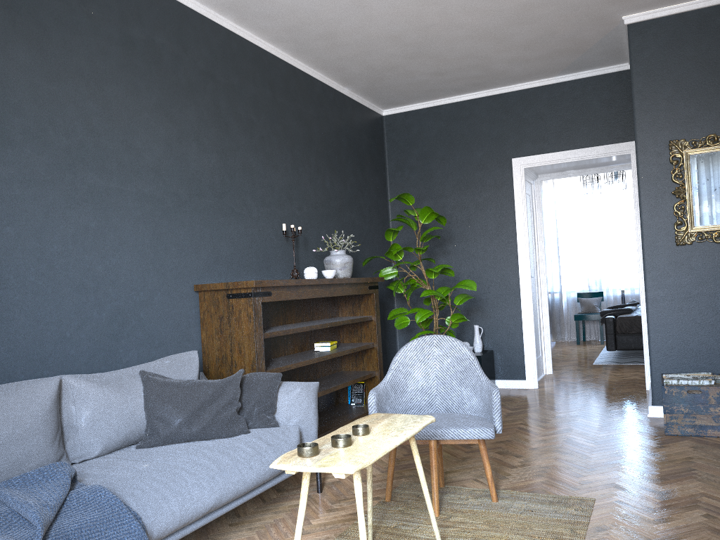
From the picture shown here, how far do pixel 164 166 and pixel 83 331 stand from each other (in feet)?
3.68

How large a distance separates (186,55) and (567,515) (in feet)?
11.2

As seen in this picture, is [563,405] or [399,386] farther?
[563,405]

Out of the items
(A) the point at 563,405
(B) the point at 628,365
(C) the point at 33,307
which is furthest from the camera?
(B) the point at 628,365

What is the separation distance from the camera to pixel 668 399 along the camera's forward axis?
4.08 meters

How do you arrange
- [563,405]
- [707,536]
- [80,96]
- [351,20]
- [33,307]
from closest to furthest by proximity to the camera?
[707,536] → [33,307] → [80,96] → [351,20] → [563,405]

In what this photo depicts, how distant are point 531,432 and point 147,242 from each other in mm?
2863

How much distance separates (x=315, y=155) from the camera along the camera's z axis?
5372mm

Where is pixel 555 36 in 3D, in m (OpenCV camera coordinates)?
(1.56, -1.94, 4.97)

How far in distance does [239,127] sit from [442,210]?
9.03 ft

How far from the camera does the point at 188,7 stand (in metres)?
3.98

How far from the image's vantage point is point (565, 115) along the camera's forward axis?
5981 mm

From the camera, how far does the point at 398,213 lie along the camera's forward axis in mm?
6738

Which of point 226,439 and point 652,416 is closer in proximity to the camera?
point 226,439

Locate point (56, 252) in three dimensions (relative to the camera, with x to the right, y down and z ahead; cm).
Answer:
(-146, -13, 300)

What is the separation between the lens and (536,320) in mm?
6731

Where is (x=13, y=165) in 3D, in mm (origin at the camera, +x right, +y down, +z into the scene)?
(-1569, -518, 2825)

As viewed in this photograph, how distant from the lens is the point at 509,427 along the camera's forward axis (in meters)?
4.59

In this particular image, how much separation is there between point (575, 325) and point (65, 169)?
29.2 feet

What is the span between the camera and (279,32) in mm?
4590

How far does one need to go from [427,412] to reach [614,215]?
311 inches

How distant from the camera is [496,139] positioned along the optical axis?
20.6 ft

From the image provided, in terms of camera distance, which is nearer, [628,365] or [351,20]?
[351,20]
